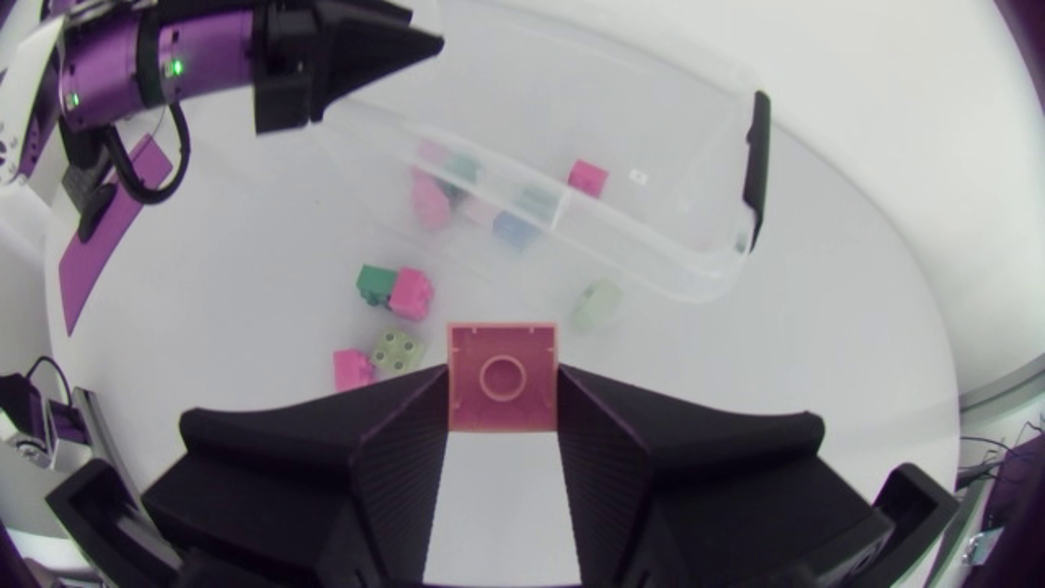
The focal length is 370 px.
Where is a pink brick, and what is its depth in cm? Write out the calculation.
Position in the image: (412, 291)
Opposite edges: (404, 317), (420, 271)
Span in the image = √((420 - 404)² + (317 - 271)²) = 49 px
Real span ≈ 3.7 cm
Depth = focal length × real span / span in the image = 370 × 3.7 / 49 = 27.9 cm
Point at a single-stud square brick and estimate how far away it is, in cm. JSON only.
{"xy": [502, 353], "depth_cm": 9.8}
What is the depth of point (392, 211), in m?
0.334
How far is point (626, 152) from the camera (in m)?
0.371
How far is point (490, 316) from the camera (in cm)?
29.2
